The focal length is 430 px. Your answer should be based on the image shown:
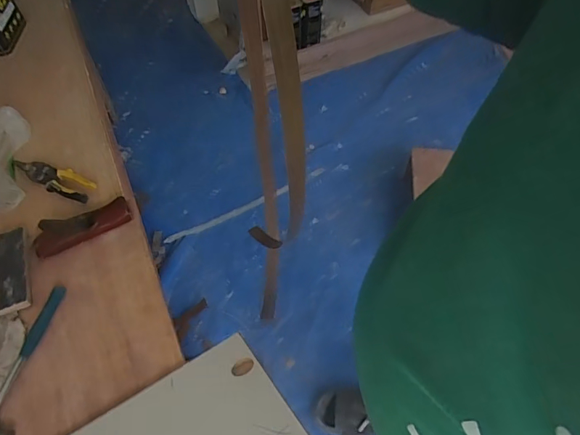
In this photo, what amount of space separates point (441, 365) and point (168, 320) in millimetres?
562

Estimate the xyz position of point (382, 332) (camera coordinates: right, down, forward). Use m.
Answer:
(0.065, 0.082, 0.316)

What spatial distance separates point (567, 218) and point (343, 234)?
1.338 meters

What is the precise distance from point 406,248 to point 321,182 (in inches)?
53.84

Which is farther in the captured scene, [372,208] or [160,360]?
[372,208]

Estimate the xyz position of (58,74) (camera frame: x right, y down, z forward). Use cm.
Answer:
(-62.6, -38.6, 109.0)

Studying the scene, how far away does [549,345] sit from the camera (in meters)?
0.208

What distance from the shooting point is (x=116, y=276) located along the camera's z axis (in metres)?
0.796

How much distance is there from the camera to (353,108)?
1791 mm

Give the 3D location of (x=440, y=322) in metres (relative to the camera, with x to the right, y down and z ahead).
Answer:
(0.088, 0.062, 0.268)

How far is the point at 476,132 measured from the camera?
25.8 cm

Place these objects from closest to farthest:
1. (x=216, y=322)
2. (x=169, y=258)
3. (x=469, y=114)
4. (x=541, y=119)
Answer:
(x=541, y=119)
(x=216, y=322)
(x=169, y=258)
(x=469, y=114)

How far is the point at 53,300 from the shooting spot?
75.0 centimetres

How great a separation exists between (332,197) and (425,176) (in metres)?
0.328

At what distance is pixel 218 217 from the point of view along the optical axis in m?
1.595

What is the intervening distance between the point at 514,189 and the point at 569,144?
1.28 inches

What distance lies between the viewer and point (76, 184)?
2.889ft

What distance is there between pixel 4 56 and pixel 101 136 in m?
0.518

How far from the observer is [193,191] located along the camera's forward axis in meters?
1.659

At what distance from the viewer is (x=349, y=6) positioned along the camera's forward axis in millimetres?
1995

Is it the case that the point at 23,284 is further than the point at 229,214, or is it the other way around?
the point at 229,214

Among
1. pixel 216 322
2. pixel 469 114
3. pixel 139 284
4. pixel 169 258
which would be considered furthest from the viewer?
pixel 469 114
